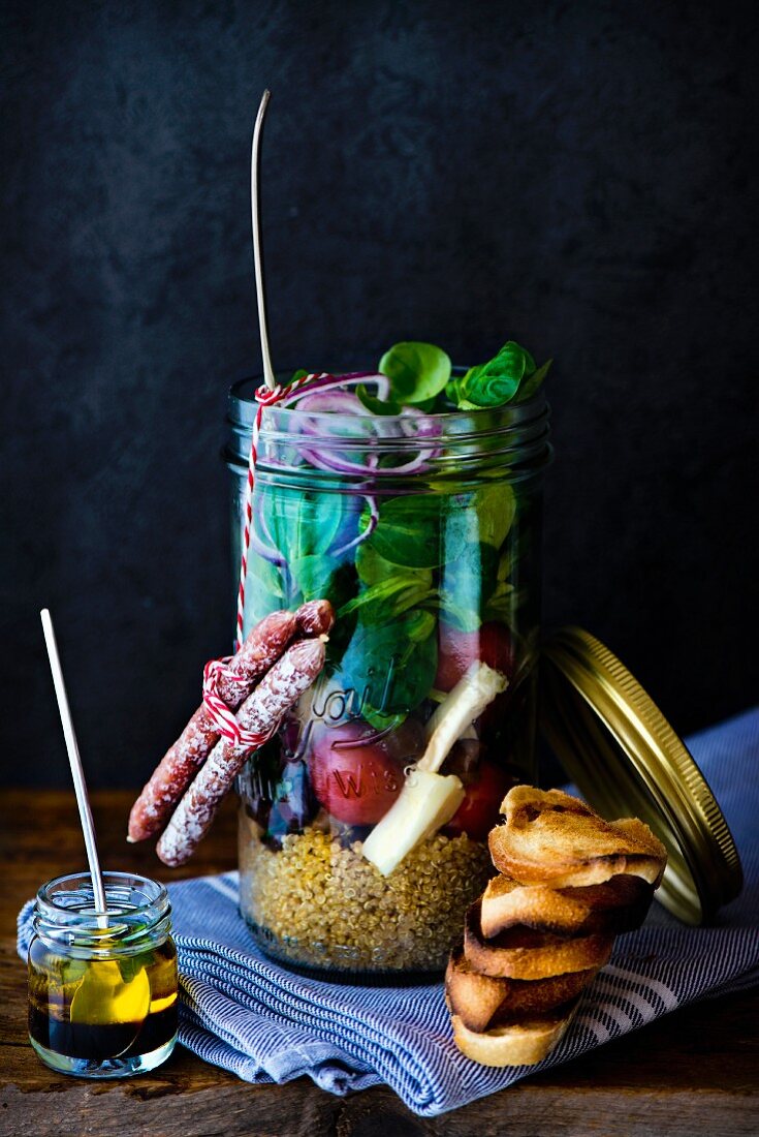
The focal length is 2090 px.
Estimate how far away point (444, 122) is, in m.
0.693
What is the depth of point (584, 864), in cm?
52.0
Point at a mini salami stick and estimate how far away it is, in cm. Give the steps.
Location: (207, 727)
Edges: (129, 840), (286, 613)
Span in pixels = √((286 − 129)² + (840 − 613)²) = 276 px
Real span ≈ 7.5 cm
Depth = focal length × real span / span in pixels = 2090 × 7.5 / 276 = 56.8 cm
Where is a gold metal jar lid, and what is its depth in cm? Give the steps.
Location: (636, 769)
Edges: (550, 637), (725, 902)
Span in pixels = √((725 − 550)² + (902 − 637)²) = 318 px
Real span ≈ 9.2 cm
Depth = focal length × real span / span in pixels = 2090 × 9.2 / 318 = 60.5 cm
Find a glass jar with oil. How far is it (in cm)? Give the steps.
Location: (101, 977)
Edges: (103, 874), (103, 1077)
Span in pixels = 1077 − 874 = 203 px
Real span ≈ 5.1 cm
Depth = focal length × real span / span in pixels = 2090 × 5.1 / 203 = 52.5 cm
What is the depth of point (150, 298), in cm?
70.8
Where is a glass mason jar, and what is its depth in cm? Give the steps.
Location: (388, 668)
Edges: (366, 968), (407, 412)
Span in pixels = √((407 − 366)² + (968 − 412)²) = 558 px
Real span ≈ 15.0 cm
Depth = focal length × real span / span in pixels = 2090 × 15.0 / 558 = 56.2 cm
